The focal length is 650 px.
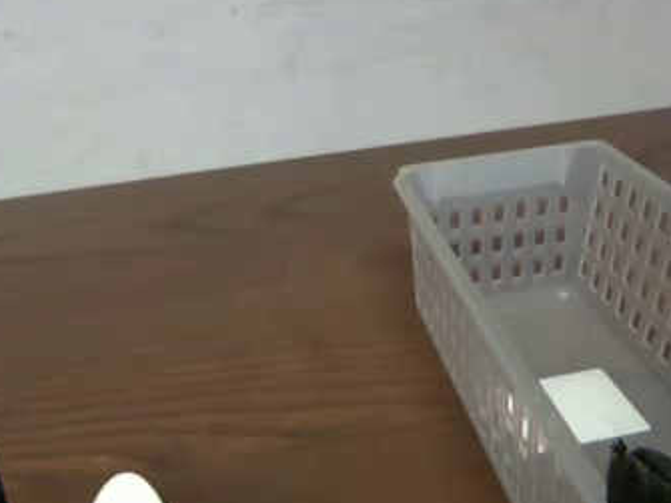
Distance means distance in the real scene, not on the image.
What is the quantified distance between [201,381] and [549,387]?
18.8cm

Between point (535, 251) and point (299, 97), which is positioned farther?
point (299, 97)

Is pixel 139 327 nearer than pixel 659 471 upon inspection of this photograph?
No

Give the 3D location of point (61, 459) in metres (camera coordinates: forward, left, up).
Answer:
(0.319, 0.138, -0.105)

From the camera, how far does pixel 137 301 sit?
433 mm

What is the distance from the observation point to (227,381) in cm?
36.3

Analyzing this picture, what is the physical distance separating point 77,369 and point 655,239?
33.2 centimetres

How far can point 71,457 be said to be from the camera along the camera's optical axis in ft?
1.050

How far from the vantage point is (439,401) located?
0.342 meters

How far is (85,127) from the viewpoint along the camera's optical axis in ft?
1.855

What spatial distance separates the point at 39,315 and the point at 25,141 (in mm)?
211

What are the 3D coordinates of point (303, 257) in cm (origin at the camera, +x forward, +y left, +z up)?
(46.9, 2.4, -0.4)

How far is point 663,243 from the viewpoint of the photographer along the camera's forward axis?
346mm

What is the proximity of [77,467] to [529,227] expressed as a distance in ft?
0.936

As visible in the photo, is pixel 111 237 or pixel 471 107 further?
pixel 471 107

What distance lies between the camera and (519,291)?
0.418 meters

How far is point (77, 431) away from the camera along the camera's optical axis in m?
0.335

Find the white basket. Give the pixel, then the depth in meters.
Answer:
(653, 373), 0.351 meters
